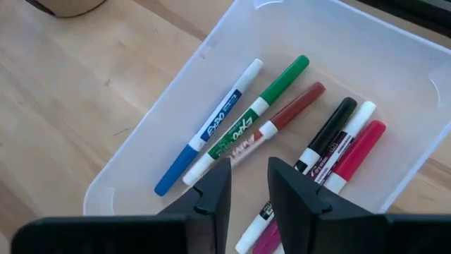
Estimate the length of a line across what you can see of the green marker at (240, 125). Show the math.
Actual span ≈ 13.5 cm
Opposite edges: (185, 183), (306, 57)
Apparent span = √((306 − 185)² + (183 − 57)²) = 175 px
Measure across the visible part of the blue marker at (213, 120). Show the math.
Actual span ≈ 13.5 cm
Opposite edges: (158, 194), (259, 60)
Apparent span = √((259 − 158)² + (194 − 60)²) = 168 px
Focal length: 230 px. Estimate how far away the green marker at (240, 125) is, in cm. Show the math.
Distance from the camera = focal length × actual span / apparent span = 230 × 13.5 / 175 = 17.7 cm
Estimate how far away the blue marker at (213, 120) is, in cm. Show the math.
Distance from the camera = focal length × actual span / apparent span = 230 × 13.5 / 168 = 18.5 cm
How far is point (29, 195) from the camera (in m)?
0.22
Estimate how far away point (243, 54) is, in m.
0.17
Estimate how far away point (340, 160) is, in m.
0.16
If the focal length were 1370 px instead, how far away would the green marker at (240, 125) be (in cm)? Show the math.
Distance from the camera = focal length × actual span / apparent span = 1370 × 13.5 / 175 = 105.7 cm
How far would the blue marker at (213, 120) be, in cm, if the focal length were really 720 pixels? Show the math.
Distance from the camera = focal length × actual span / apparent span = 720 × 13.5 / 168 = 57.9 cm
